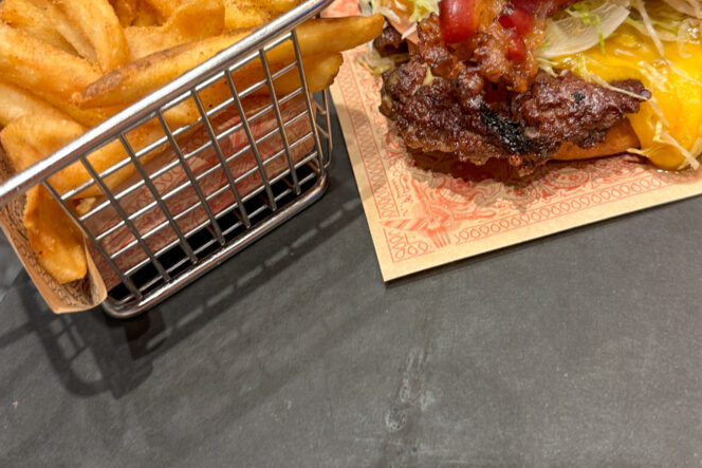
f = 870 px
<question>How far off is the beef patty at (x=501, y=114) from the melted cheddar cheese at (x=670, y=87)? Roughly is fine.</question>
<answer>54 millimetres</answer>
